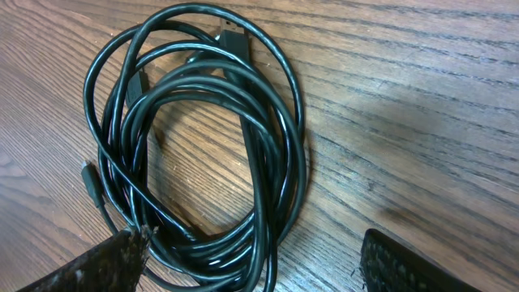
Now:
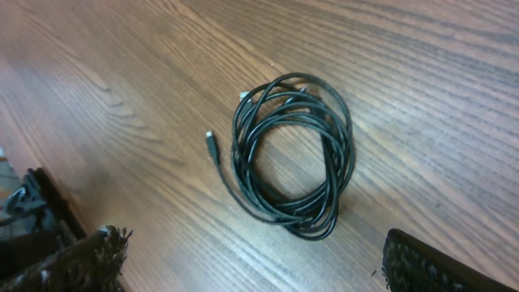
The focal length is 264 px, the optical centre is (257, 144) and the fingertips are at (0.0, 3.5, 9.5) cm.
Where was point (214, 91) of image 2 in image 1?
[62, 92]
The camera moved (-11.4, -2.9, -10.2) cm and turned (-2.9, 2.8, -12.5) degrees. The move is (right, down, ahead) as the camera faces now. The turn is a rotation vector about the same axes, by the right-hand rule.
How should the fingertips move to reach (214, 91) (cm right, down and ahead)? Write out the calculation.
Match in image 1: (62, 92)
Lens distortion: small
Corrected for the turn = (62, 92) rotated by (2.9, -2.8, 12.5) degrees = (57, 31)
Parallax in x = 57 - 214 = -157 px
Pixels from centre = 57 - 257 = -200 px
Depth = (focal length * move right - pixels from centre * move ahead) / parallax = (264 * (-11.4) - (-200) * (-10.2)) / (-157) = (-3009.6 - 2040) / (-157) = -5049.6 / (-157) = 32.2 cm
Right of the camera = (x - centre x) * depth / focal length = (214 - 257) * 32.2 / 264 = -5.2 cm
Down from the camera = (y - centre y) * depth / focal length = (91 - 144) * 32.2 / 264 = -6.5 cm
Offset = (right, down, depth) - fingertips = (-5.2, -6.5, 32.2) - (0.0, 3.5, 9.5) = (-5.2, -10.0, 22.7) cm
Would closing now pinch that exact spot? no
